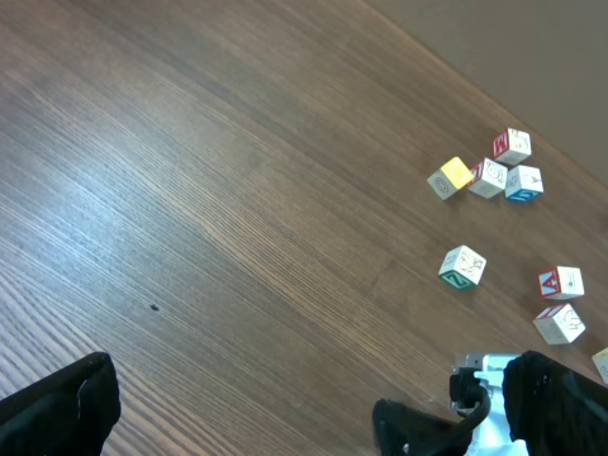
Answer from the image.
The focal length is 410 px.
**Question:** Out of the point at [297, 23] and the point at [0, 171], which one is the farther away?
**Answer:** the point at [297, 23]

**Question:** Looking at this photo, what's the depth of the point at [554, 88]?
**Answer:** 19.1 inches

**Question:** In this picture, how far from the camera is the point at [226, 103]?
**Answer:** 17.0 inches

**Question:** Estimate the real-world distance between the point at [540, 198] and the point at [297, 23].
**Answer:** 14.4 inches

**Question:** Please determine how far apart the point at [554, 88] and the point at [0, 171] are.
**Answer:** 23.1 inches

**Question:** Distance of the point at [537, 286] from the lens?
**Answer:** 17.6 inches

